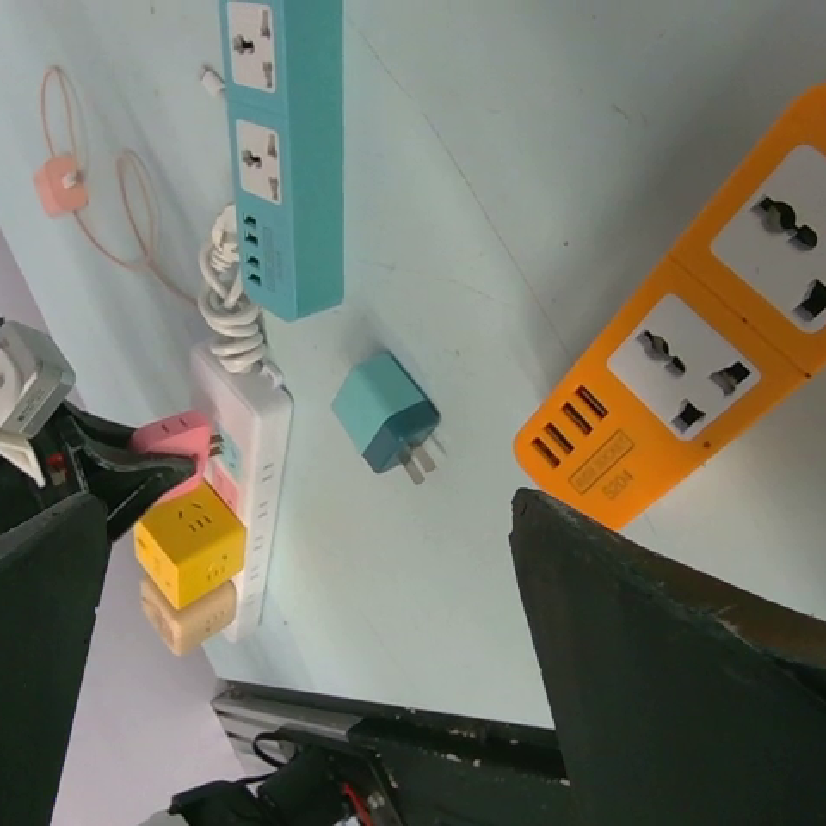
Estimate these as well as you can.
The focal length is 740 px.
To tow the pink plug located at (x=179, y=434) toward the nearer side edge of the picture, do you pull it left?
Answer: Yes
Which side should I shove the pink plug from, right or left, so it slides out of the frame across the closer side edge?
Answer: Right
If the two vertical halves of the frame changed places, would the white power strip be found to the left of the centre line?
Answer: No
